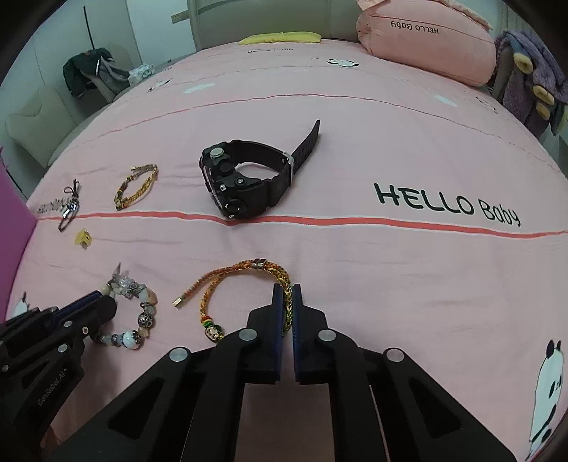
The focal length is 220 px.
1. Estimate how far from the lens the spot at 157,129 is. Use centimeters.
26.4 centimeters
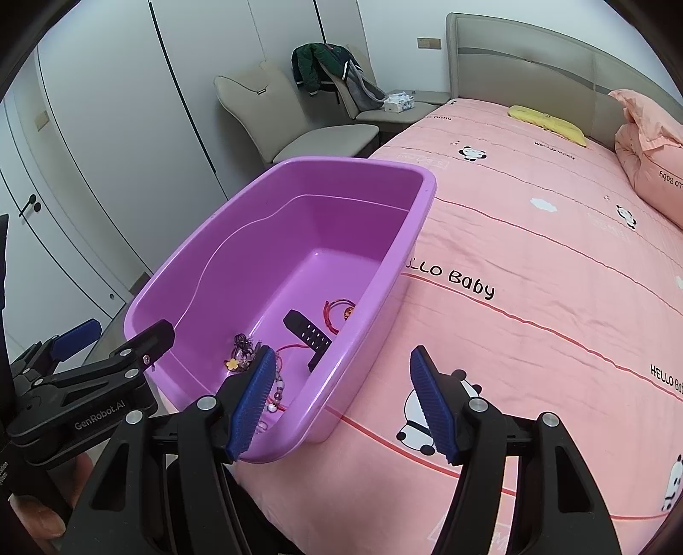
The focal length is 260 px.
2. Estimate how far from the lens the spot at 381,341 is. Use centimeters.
32.4 centimeters
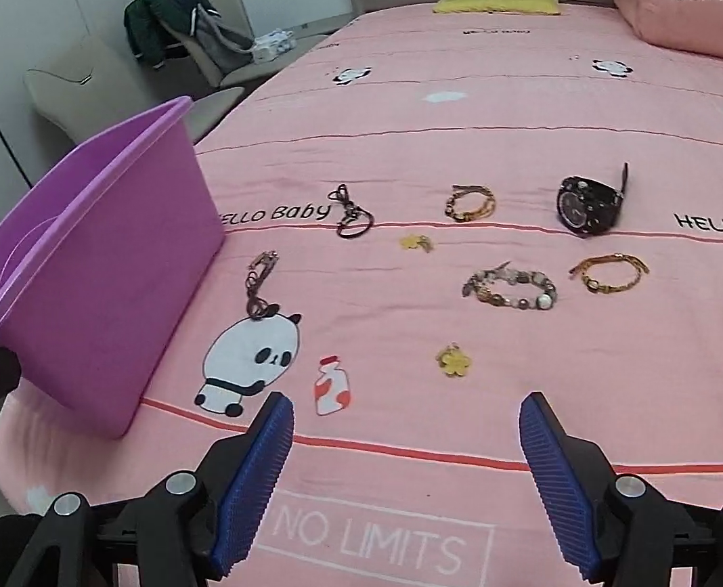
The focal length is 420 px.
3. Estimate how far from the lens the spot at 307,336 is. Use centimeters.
35.9 centimeters
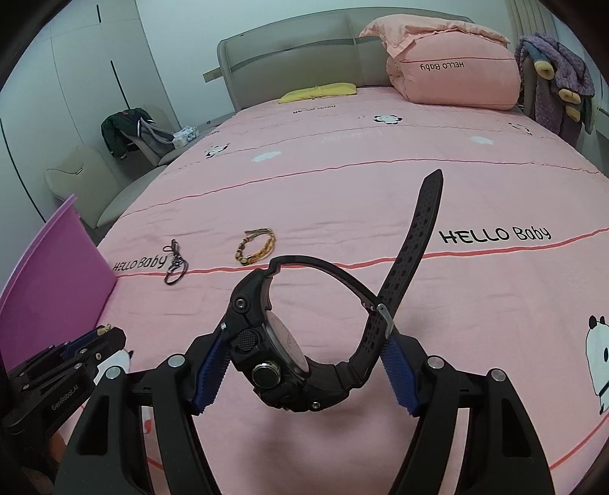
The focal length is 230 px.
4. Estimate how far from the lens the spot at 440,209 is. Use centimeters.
27.4 centimeters
